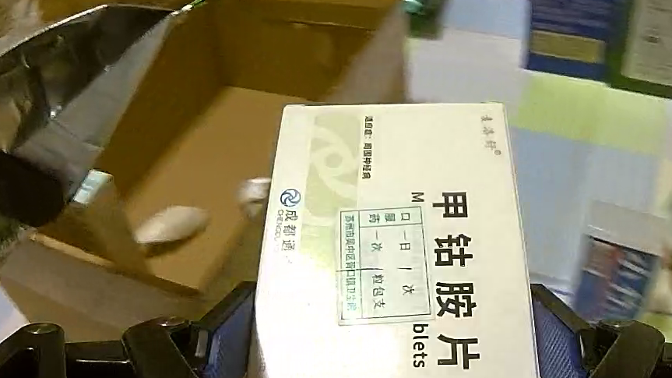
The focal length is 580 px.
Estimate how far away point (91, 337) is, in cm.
31.9
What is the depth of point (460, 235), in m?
0.138
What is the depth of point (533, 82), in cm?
58.7
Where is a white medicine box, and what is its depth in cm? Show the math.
Position in the image: (394, 263)
Edge pixels: (257, 280), (528, 287)
Apparent size = √((528 - 257)² + (287 - 280)²) = 271 px
Real size ≈ 6.3 cm
Depth = focal length × real size / apparent size = 580 × 6.3 / 271 = 13.5 cm
